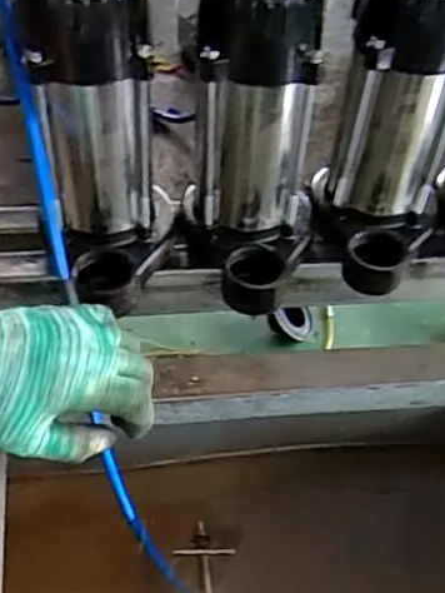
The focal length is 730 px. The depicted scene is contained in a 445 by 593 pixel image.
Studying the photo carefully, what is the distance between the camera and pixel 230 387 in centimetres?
58.6

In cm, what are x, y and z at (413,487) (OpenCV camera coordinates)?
(18.4, 18.2, 67.7)

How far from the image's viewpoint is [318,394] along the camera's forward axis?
1.964 ft

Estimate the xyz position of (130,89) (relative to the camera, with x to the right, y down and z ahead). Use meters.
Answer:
(-0.066, -0.145, 0.567)

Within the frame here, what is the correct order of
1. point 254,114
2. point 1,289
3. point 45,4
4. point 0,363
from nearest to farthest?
point 0,363
point 45,4
point 254,114
point 1,289

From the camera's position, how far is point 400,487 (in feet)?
2.228

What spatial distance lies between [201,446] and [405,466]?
0.647ft

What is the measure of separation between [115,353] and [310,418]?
7.90 inches

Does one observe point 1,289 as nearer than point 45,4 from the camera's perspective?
No

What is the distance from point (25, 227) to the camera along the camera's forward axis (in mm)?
703

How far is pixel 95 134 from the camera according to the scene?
0.579 meters

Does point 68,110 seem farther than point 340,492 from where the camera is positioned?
No

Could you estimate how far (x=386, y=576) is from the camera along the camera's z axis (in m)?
0.710

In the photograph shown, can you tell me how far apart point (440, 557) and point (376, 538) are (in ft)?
0.219

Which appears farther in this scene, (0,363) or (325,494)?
(325,494)

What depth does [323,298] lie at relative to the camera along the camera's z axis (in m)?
0.723

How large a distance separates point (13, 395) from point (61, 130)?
22.5cm

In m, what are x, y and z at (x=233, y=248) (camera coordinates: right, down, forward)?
(0.010, -0.039, 0.664)

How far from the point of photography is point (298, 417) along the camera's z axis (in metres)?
0.614

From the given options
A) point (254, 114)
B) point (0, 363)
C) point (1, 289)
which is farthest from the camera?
point (1, 289)

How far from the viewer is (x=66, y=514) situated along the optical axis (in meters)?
0.619

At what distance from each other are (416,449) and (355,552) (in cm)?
13.4

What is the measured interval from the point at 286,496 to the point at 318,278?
21.2cm
